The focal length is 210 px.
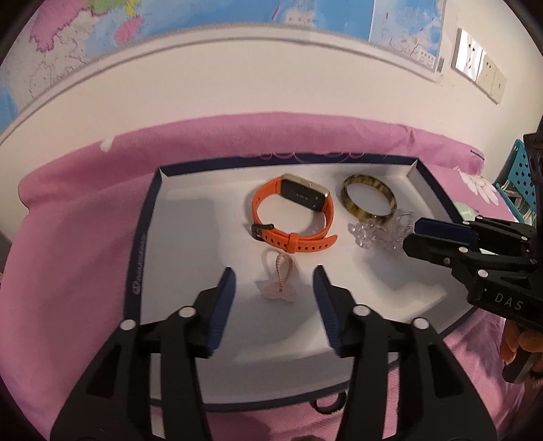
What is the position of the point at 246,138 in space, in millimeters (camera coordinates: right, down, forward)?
(-31, -91, 225)

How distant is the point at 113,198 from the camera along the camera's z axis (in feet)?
0.562

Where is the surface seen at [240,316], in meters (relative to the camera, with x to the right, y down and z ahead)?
(-0.021, 0.063, 0.124)

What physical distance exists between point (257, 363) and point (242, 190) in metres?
0.143

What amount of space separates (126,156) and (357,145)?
0.299 metres

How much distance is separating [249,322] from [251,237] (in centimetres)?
6.5

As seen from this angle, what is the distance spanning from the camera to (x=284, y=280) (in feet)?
0.462

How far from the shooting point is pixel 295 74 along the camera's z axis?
19.7 cm

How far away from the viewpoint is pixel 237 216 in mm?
171

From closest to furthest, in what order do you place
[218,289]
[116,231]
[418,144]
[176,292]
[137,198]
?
[218,289]
[176,292]
[116,231]
[137,198]
[418,144]

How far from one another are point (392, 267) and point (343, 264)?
46 mm

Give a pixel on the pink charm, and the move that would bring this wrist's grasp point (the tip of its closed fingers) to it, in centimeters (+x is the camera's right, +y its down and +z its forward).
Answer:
[274,290], offset (0.1, 1.4, 0.6)

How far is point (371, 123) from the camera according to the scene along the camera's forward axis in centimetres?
24.7

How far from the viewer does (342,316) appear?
7.4 centimetres

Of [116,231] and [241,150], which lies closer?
[116,231]

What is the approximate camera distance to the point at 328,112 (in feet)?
0.787

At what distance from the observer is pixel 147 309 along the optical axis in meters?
0.106

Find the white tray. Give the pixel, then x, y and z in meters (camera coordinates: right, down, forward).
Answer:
(176, 237), at (-0.077, 0.015, 0.154)

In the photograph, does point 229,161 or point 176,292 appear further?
point 229,161
